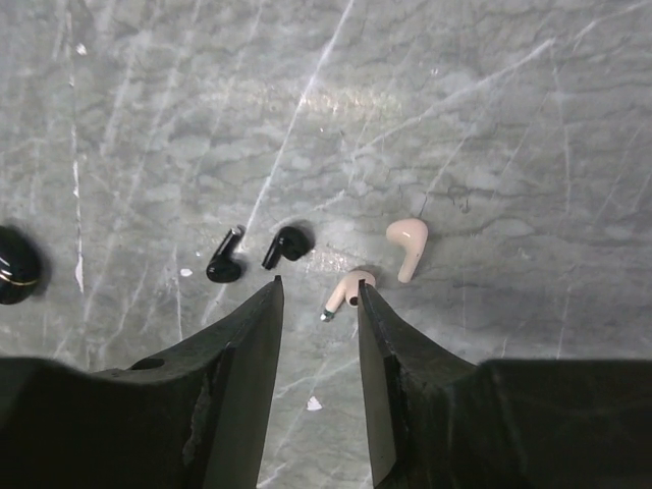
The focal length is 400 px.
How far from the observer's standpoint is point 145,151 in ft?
0.753

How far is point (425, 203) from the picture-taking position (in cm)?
18.4

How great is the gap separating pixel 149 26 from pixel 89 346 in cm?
21.2

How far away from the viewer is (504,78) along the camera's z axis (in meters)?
0.165

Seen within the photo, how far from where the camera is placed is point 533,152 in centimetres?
16.6

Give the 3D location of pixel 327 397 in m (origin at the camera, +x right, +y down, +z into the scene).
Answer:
(-0.003, 0.086, 0.222)

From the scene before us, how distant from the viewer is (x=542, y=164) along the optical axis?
0.166 metres

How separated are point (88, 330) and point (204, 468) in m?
0.253

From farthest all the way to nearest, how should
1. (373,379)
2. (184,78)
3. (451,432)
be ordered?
1. (184,78)
2. (373,379)
3. (451,432)

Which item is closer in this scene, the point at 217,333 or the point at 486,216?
the point at 217,333

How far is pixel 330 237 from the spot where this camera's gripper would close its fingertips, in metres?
0.058

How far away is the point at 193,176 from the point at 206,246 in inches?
1.55

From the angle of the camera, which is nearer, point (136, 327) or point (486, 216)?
point (486, 216)

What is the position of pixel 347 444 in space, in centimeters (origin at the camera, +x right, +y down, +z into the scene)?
(0.8, 11.3, 22.3)

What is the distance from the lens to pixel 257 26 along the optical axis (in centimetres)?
19.4

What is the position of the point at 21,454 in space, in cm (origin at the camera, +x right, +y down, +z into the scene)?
(-2.5, 1.7, 3.2)

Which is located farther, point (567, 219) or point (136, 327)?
point (136, 327)

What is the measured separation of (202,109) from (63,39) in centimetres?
10.3

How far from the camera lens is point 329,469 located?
0.231 metres

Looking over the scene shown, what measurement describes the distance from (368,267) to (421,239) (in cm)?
3.4

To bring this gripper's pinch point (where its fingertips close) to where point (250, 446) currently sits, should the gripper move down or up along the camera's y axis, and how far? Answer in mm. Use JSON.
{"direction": "down", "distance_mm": 31}

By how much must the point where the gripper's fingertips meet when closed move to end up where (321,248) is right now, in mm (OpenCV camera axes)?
(-1, -16, 56)

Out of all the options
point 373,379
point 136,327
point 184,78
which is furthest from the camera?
point 136,327

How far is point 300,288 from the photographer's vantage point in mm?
214

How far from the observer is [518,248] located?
17.5cm

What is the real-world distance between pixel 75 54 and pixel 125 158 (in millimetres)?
67

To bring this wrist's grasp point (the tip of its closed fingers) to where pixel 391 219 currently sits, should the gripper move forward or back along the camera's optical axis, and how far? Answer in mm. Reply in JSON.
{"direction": "forward", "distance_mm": 42}
